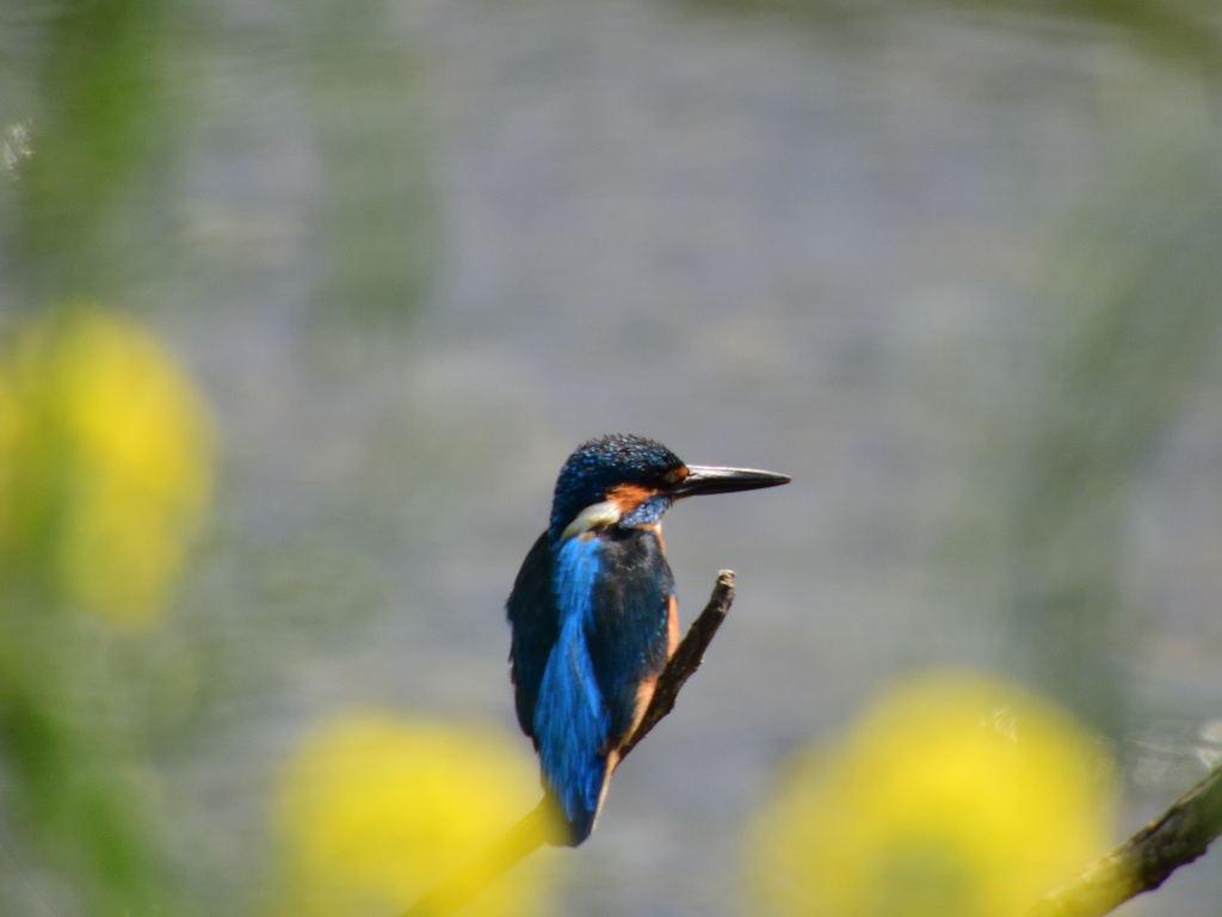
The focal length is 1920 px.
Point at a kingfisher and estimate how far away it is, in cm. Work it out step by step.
Location: (602, 614)
Edges: (554, 842), (642, 438)
Size in pixels = √((642 − 554)² + (842 − 438)²) = 413 px
Actual size ≈ 13.4 cm
Distance from the camera = focal length × actual size ÷ size in pixels = 1920 × 13.4 ÷ 413 = 62.3 cm
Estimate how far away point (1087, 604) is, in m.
0.39
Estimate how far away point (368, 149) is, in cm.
44.2
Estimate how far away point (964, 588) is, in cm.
40.5
